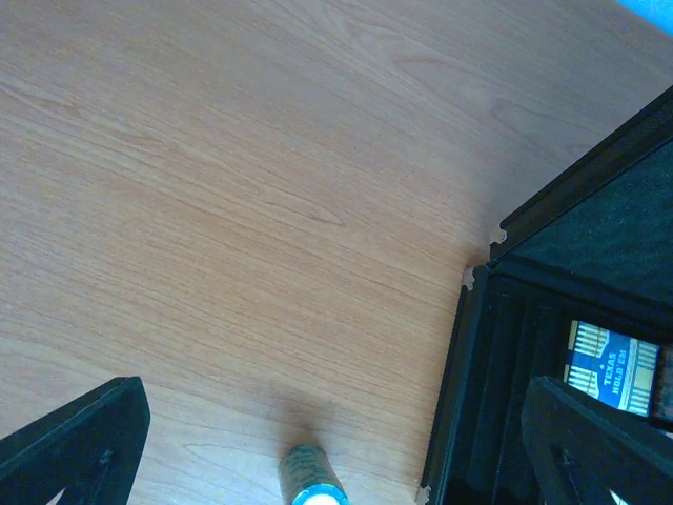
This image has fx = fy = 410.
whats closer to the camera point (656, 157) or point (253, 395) Point (656, 157)
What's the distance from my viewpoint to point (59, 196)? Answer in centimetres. Approximately 30.8 cm
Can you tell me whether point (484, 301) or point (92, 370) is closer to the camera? Point (92, 370)
